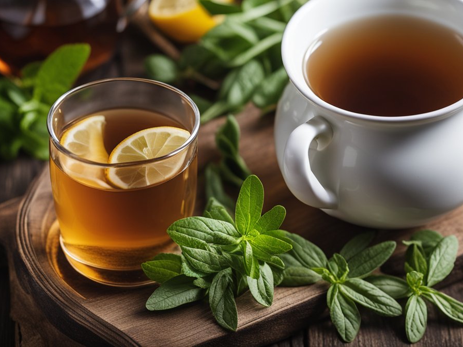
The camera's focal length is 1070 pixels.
In camera coordinates, the tea in glass tumbler at pixel (121,174) has a depth of 0.553 metres.
The Euclidean distance from the white ceramic teapot at pixel (399,144) to the curved teapot rim at pixel (397,118) measures 0.023 metres.
Along the camera's viewing axis, the point at (29,52) is 0.734 metres out.
The tea in glass tumbler at pixel (121,174) and the lemon slice at pixel (145,153) are 0.026 metres apart.
The z-distance from the camera to the white ceramic teapot at pixel (399,144) is 0.560 metres.
The curved teapot rim sits 0.542 metres from the camera.
Along the camera's viewing axis, the lemon slice at pixel (145,153) is 0.575 metres out.
The segment joining the point at (29,52) and the point at (397,48) has a length of 0.261 metres.
